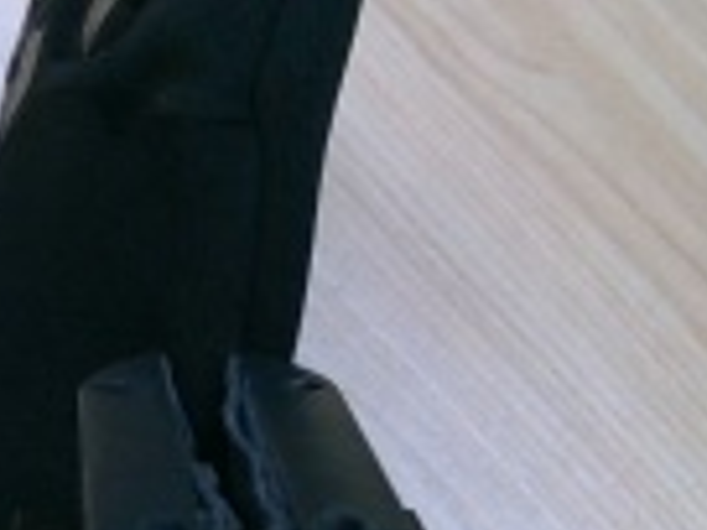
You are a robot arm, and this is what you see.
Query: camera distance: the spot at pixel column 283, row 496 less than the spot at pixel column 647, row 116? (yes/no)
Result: Yes
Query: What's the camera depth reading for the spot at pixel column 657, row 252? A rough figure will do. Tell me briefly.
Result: The depth is 281 millimeters.
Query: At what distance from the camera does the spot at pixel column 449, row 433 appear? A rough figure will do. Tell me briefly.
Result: Depth: 244 millimeters.
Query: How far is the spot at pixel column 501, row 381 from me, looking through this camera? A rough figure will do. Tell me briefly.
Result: Roughly 253 millimeters from the viewpoint.
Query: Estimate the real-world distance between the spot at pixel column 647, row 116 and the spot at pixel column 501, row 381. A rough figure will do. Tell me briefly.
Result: approx 83 millimeters
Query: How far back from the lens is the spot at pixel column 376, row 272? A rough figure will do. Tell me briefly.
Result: Somewhere near 255 millimeters.
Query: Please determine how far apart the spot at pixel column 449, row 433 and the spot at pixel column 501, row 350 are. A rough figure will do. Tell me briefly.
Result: Best guess: 24 millimeters.
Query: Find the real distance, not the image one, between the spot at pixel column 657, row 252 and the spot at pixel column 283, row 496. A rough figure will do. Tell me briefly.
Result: Close to 212 millimeters.
